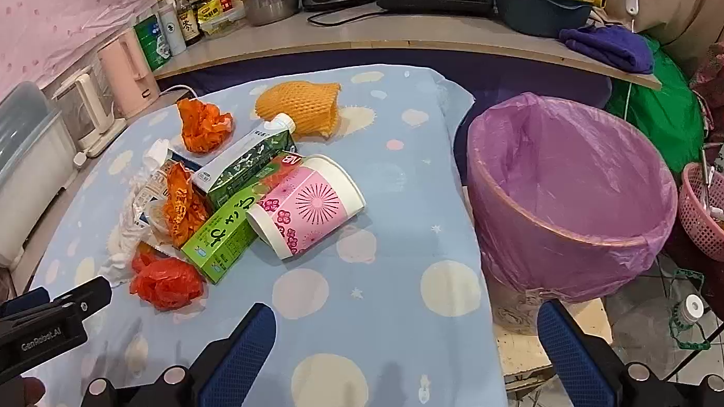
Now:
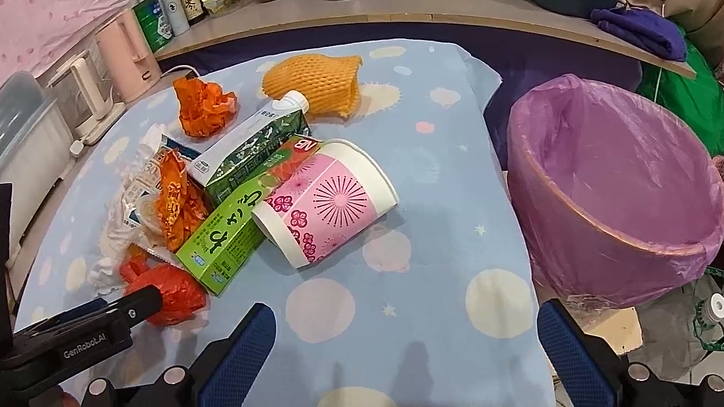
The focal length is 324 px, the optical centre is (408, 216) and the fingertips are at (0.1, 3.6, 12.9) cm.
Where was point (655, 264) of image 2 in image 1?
[597, 256]
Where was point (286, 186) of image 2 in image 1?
[274, 191]
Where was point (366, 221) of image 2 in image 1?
[339, 221]
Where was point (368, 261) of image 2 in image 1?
[341, 254]
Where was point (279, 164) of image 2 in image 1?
[269, 175]
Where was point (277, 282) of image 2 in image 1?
[266, 272]
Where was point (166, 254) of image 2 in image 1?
[171, 250]
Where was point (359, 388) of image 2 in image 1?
[330, 355]
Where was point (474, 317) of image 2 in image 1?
[427, 299]
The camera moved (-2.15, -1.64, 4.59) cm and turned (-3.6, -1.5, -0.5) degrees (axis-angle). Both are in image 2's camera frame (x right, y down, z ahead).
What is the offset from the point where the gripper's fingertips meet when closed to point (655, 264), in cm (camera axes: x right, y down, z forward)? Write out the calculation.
Match in image 1: (597, 256)
Lens distortion: too large to triangulate
Depth ≈ 18.8 cm
Right of the camera ≈ 18.5 cm
Down from the camera ≈ 3.6 cm
Offset = (right, down, depth) - fingertips = (18.5, 3.6, 18.8) - (0.1, 3.6, 12.9) = (18.4, 0.0, 5.9) cm
Between the fingers? no
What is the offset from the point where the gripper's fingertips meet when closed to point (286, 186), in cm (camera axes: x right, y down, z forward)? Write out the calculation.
Match in image 1: (274, 191)
Lens distortion: small
Corrected for the turn = (274, 191) rotated by (3.6, 1.5, 0.5) degrees = (283, 170)
Parallax in y = 170 - 186 = -16 px
Pixels from centre = 170 - 216 = -46 px
Depth = (focal length × move down - pixels from centre × move ahead) / parallax = (324 × (-1.64) - (-46) × 4.59) / (-16) = (-531.36 - (-211.14)) / (-16) = -320.22 / (-16) = 20.0 cm
Right of the camera ≈ -8.0 cm
Down from the camera ≈ -2.0 cm
Offset = (right, down, depth) - fingertips = (-8.0, -2.0, 20.0) - (0.1, 3.6, 12.9) = (-8.1, -5.6, 7.1) cm
Between the fingers? no
